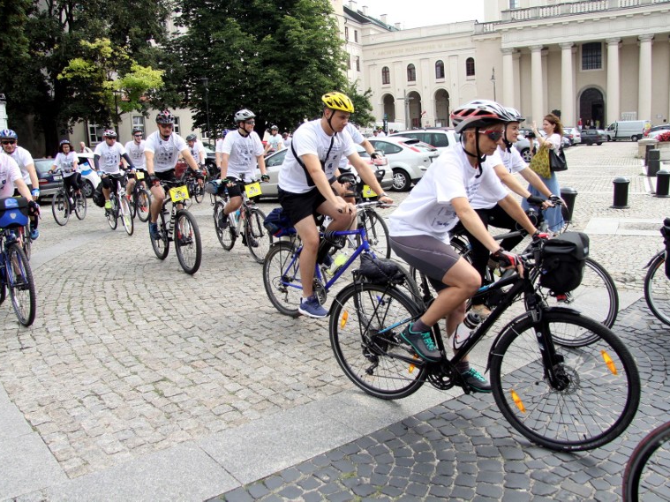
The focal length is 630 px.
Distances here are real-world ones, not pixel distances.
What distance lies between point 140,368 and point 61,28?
34.4 metres

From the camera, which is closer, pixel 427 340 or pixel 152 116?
pixel 427 340

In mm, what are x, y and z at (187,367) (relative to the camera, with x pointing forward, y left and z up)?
(4926, 1145, -906)

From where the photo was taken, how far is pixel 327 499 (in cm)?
309

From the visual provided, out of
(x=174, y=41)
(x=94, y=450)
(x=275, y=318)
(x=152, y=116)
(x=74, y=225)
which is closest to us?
(x=94, y=450)

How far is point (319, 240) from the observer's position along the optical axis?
5.40 m

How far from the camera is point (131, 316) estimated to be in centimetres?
646

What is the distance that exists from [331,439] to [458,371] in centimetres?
86

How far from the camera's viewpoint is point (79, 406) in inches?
168

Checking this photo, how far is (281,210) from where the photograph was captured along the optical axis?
242 inches

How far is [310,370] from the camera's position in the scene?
4.78 m

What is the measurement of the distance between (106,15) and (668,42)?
55.6 metres

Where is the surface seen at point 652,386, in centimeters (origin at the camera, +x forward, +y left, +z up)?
(420, -215, -92)

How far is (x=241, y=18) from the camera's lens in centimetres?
3574

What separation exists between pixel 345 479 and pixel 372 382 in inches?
42.9

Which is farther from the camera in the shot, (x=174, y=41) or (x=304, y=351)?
(x=174, y=41)

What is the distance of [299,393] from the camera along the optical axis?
4.35m

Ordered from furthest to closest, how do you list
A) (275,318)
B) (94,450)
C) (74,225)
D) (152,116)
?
(152,116) → (74,225) → (275,318) → (94,450)

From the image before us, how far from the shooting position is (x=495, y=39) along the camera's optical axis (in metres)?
73.9

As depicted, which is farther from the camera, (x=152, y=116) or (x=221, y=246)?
(x=152, y=116)

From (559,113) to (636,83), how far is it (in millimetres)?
63118

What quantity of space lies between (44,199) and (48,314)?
15898mm

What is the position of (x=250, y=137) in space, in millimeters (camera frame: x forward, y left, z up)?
(9215, 1234, 1661)
